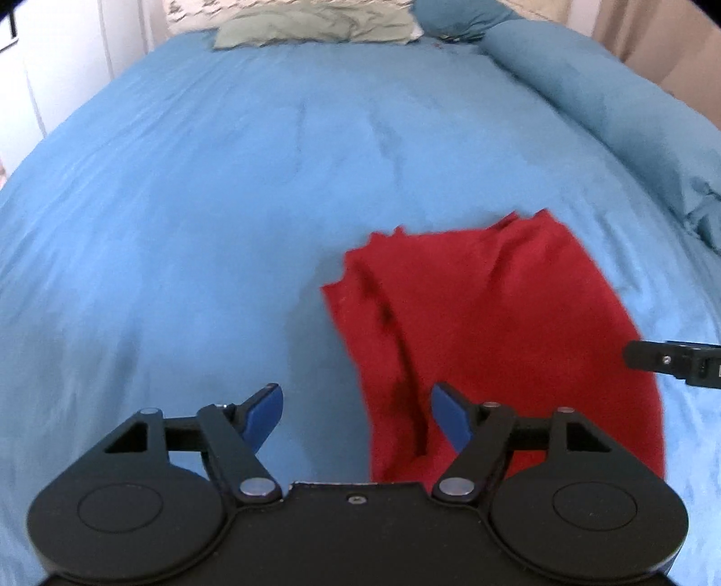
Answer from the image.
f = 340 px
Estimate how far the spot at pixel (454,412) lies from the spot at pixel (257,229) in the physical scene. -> 8.6 in
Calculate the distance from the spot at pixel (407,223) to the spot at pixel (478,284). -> 3.6 in
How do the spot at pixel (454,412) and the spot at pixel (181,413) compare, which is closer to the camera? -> the spot at pixel (454,412)
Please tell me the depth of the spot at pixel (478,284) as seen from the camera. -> 8.8 in
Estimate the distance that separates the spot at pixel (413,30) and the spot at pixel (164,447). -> 45.3 in
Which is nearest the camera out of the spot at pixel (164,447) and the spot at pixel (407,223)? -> the spot at pixel (164,447)
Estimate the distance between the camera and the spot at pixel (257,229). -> 10.5 in
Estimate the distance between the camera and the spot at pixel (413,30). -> 31.3 in
